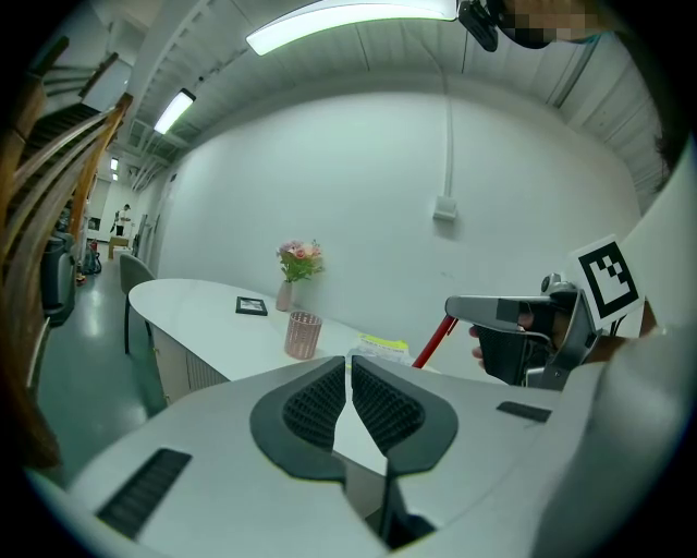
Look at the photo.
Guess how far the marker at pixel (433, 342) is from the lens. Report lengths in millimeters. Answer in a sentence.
The z-distance from the camera to the marker at pixel (433, 342) is 171 millimetres.
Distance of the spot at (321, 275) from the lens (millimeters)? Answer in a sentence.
The depth of the spot at (321, 275) is 779 millimetres.
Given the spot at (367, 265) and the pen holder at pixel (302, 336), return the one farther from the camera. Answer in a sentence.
As for the spot at (367, 265) and the pen holder at pixel (302, 336), the farther away is the spot at (367, 265).
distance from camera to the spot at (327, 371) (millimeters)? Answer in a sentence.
The z-distance from the camera to the spot at (327, 371) is 86 millimetres.
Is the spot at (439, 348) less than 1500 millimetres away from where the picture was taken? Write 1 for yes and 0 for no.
1
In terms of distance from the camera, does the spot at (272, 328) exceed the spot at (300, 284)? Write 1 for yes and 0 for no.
0
